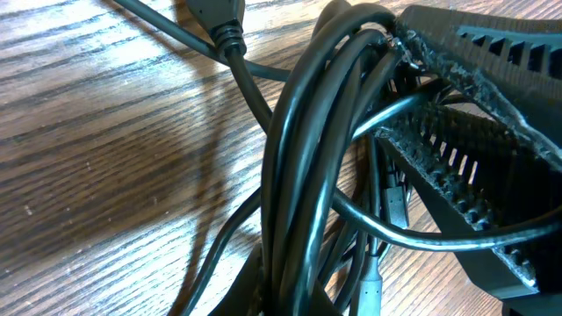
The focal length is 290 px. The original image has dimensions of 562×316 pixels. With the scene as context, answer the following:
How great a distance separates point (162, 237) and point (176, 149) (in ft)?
0.11

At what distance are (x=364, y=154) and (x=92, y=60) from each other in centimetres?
11.8

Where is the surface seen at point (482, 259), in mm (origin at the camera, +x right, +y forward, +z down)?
(65, 91, 33)

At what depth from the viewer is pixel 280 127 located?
0.211 feet

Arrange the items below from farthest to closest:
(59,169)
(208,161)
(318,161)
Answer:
(208,161), (59,169), (318,161)

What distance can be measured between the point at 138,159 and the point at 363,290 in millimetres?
124

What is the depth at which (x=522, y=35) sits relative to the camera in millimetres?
78

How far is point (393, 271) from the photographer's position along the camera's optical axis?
17.3 cm

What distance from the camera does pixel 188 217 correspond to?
10.9 centimetres

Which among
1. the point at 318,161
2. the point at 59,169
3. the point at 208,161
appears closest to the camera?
the point at 318,161

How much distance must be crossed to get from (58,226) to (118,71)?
0.05 meters

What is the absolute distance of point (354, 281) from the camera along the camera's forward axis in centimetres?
14.4

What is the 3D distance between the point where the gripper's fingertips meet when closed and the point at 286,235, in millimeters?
37

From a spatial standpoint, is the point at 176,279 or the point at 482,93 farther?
the point at 176,279

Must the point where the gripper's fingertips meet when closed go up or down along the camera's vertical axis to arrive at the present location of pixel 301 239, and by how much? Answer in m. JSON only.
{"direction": "up", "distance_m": 0.017}

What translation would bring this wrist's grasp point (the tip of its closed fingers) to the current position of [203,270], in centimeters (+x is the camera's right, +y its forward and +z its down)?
(-3.1, 1.9, 1.2)

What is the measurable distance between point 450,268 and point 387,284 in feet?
0.21

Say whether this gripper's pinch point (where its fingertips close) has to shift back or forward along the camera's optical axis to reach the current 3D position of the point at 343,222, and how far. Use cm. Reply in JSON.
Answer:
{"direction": "forward", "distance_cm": 5.1}

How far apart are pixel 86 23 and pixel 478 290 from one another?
0.30 m

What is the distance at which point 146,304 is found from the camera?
0.11 meters

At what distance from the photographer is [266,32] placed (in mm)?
109

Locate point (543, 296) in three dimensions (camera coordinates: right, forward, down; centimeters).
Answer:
(7.6, 8.2, 4.0)

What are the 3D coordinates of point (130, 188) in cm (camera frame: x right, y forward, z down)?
(-5.2, 9.8, 1.0)

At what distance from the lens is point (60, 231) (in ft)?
0.30

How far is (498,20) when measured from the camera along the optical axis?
0.08m

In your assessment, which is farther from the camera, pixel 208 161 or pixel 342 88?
pixel 208 161

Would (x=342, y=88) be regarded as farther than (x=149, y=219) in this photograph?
No
